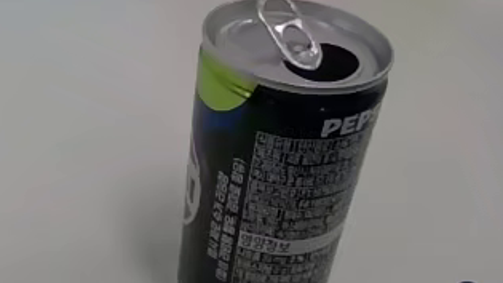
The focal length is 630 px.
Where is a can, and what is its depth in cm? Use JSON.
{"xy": [278, 194], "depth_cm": 17.0}
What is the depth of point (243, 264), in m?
0.19
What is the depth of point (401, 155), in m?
0.31
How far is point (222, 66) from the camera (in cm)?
15.9
